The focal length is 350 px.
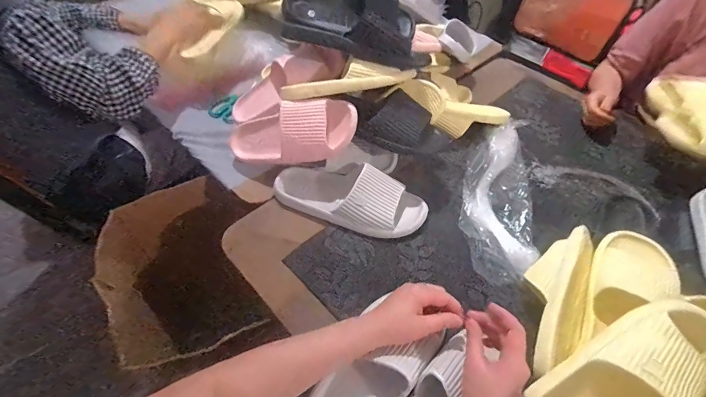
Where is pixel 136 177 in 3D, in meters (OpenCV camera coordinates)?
(-0.556, -0.055, 0.905)

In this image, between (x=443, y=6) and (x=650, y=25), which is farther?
(x=443, y=6)

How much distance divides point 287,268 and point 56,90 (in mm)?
477

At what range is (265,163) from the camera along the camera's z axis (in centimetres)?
69.8

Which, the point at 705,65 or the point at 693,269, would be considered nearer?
the point at 693,269

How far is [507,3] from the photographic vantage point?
84.76 inches

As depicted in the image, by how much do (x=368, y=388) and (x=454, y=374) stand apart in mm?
110

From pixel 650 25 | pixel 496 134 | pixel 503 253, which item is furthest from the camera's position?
pixel 650 25

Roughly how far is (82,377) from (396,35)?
2.625 feet

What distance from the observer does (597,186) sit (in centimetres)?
73.5

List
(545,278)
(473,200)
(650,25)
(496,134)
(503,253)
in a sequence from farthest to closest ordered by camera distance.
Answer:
(650,25) → (496,134) → (473,200) → (503,253) → (545,278)

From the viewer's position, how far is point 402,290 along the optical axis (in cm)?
47.5

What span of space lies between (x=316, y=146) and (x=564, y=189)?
0.518 meters

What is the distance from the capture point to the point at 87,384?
508mm

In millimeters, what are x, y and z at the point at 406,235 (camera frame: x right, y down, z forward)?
(97, 67, 633)

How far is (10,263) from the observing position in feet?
2.078

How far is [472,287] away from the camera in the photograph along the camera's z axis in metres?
0.591

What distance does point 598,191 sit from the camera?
28.60 inches

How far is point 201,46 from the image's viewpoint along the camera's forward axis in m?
0.791

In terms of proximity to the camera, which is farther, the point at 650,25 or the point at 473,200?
the point at 650,25

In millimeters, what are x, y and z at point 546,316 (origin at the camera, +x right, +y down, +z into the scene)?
(275, 167, 499)

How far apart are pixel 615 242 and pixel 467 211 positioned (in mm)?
233

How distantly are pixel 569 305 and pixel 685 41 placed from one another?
838mm
